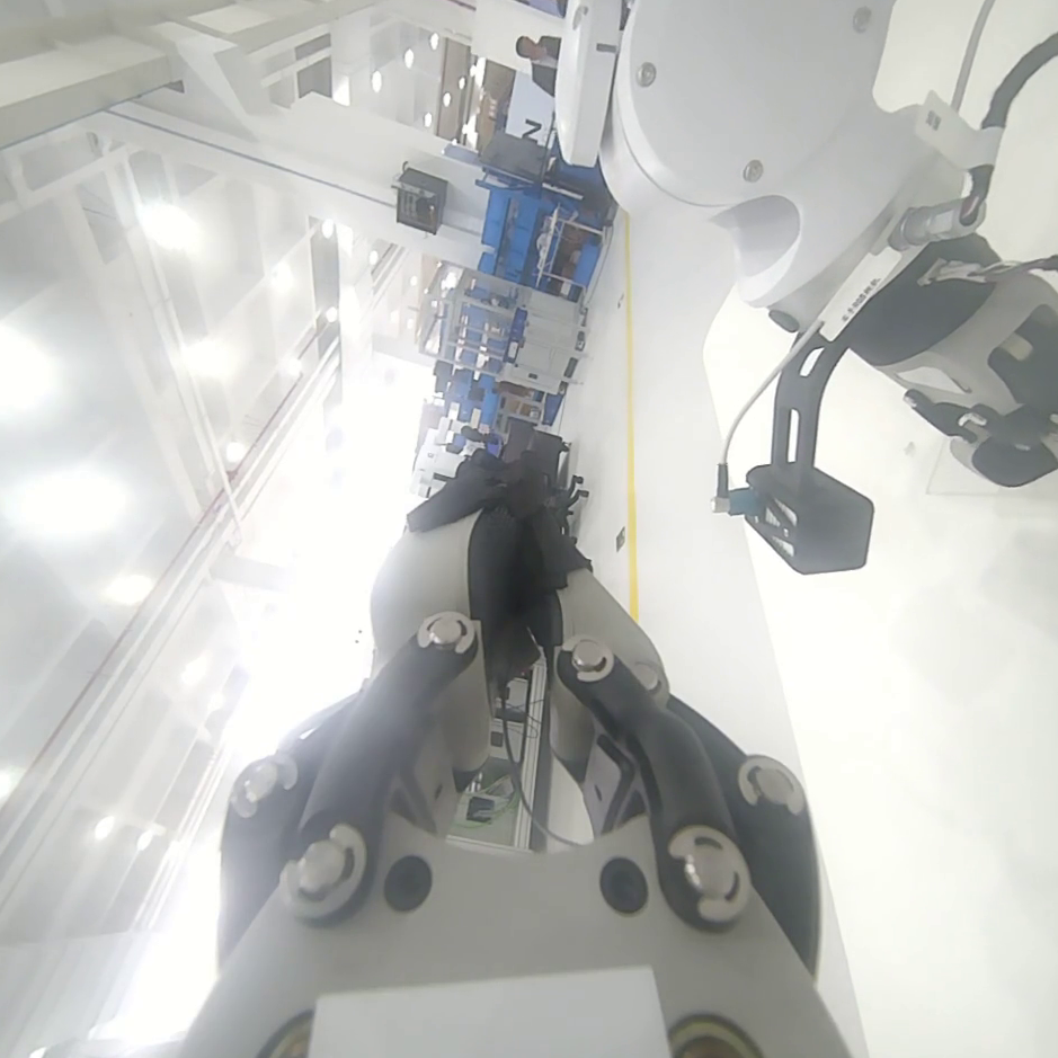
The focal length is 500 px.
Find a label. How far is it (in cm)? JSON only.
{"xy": [566, 1049], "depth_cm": 4.8}
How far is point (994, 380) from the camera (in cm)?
21.1
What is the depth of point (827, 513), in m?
0.222
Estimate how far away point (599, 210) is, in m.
4.635
